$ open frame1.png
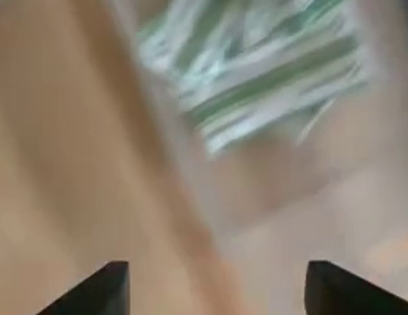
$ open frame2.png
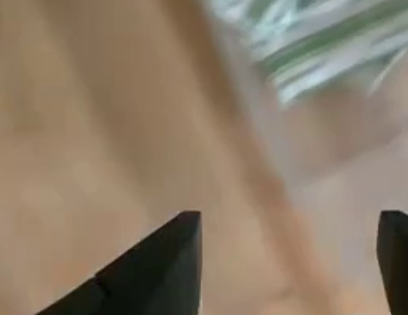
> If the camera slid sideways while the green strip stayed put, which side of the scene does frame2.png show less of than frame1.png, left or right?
right
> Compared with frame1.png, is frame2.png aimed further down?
yes
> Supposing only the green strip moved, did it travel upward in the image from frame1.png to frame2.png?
yes
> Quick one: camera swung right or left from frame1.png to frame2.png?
left
